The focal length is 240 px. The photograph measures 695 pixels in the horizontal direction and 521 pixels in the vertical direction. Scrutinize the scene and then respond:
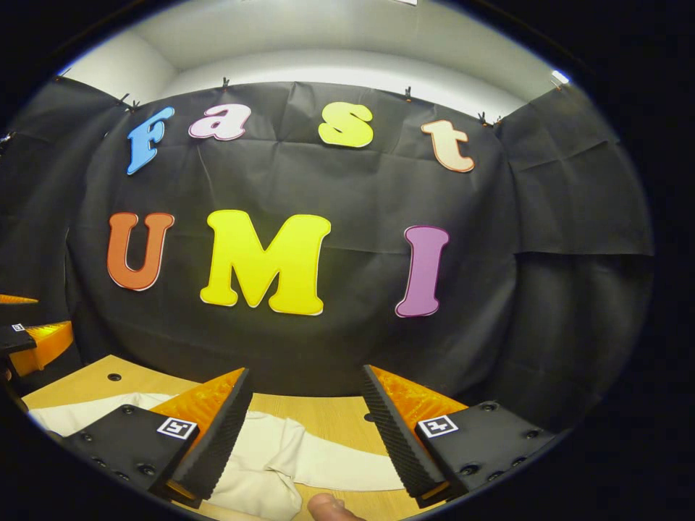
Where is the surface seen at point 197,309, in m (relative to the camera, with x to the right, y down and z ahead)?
(-0.437, 0.165, 0.562)

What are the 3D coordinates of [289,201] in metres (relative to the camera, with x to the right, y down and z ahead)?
(-0.164, -0.198, 0.644)

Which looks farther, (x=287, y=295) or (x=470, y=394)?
(x=470, y=394)

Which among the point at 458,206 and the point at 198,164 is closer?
the point at 198,164

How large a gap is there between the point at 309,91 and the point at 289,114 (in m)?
0.18

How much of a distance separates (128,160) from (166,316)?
719 mm

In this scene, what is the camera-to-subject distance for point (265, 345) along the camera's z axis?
60.4cm

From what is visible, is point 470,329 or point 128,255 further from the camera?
point 470,329

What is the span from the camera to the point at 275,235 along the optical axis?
2.058 feet

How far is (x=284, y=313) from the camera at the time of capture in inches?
24.19

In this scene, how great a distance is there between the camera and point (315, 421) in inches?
20.03

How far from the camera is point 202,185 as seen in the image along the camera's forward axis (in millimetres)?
589

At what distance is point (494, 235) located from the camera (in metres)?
0.78

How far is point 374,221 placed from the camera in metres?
0.69

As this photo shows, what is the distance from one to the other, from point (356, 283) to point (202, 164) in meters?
0.66

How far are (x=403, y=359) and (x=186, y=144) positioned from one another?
44.92 inches

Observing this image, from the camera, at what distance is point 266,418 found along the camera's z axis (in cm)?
47.0

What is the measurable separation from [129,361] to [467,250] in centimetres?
133.7

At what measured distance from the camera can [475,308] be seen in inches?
29.66

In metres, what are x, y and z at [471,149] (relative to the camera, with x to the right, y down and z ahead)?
(0.549, -0.523, 0.767)

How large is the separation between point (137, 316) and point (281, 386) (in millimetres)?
557
